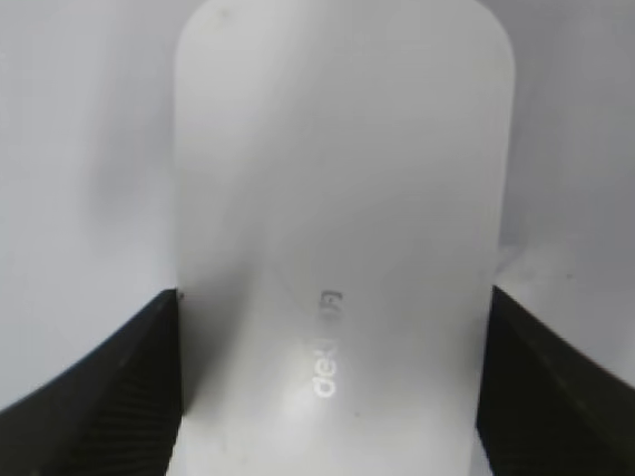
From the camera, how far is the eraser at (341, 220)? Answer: About 4.1 in.
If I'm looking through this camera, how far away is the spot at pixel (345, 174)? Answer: 4.0 in, roughly.
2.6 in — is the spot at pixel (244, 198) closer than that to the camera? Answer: No.
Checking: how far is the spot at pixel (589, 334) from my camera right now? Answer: Roughly 5.4 in from the viewpoint.
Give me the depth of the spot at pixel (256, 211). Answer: It's about 4.2 in away.
